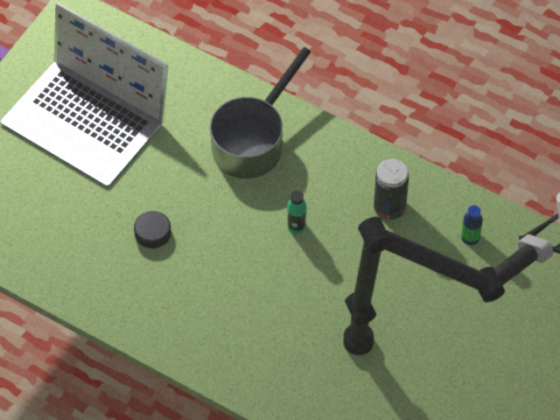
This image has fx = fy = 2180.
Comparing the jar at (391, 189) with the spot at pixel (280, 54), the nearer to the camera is the jar at (391, 189).
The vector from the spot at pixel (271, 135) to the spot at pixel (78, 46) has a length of 0.5 metres.
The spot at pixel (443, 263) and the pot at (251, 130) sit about 0.8 metres from each other.
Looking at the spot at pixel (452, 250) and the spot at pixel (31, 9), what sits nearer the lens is the spot at pixel (452, 250).
